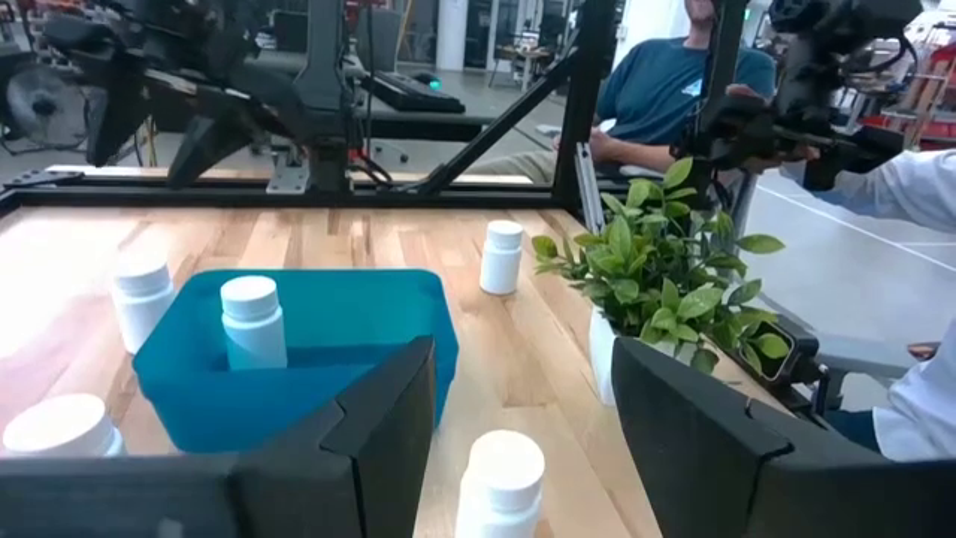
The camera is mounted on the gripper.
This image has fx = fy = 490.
the bottle @ x=499, y=501 or the teal basket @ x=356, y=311 nearest fingertips: The bottle
forward gripper travel left to the white cap @ x=250, y=298: 8 inches
side offset from the gripper to the white cap @ x=250, y=298: Left 7 inches
